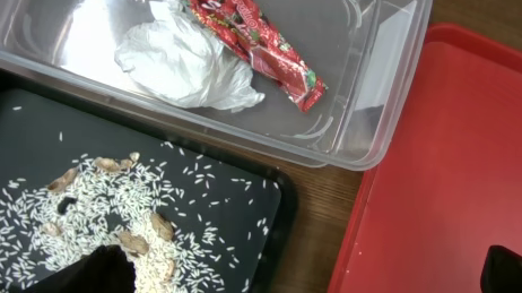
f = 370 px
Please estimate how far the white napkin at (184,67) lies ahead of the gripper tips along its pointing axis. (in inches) Approx. 7.9 in.
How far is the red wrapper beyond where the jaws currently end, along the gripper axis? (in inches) Estimated 9.9 in.
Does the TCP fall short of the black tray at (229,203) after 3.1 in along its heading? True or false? True
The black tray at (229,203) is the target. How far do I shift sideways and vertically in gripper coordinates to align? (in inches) The gripper should go 2.6 in left and 4.7 in down.
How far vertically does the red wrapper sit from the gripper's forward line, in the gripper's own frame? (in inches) About 0.3 in up.
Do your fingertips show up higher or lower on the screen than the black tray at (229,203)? In the photo, the fingertips appear lower than the black tray at (229,203).
